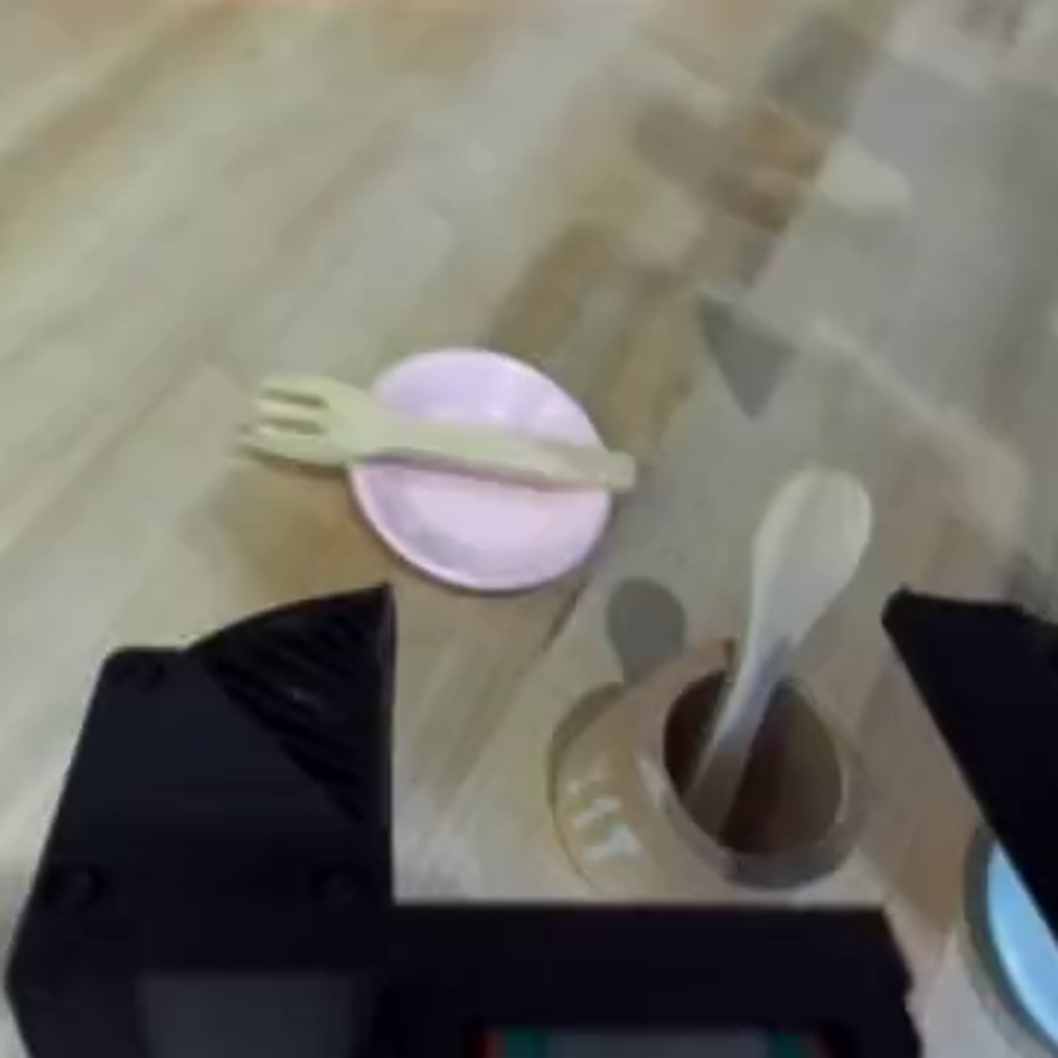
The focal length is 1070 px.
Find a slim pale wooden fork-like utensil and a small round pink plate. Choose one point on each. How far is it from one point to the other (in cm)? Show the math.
Slim pale wooden fork-like utensil: pixel (436, 442), depth ≈ 31.0 cm
Small round pink plate: pixel (483, 515), depth ≈ 31.8 cm
Offset across the image ≈ 2.5 cm
Depth offset = 31.8 - 31.0 = 0.8 cm
Straight-line distance = √(offset across the image² + depth offset²) = √(2.5² + 0.8²) = 2.6 cm
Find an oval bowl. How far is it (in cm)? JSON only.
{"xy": [777, 601], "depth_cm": 23.7}
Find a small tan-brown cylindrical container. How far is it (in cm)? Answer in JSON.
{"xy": [706, 792], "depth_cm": 24.8}
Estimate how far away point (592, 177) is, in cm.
39.1
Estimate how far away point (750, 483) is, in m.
0.349
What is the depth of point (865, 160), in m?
0.427
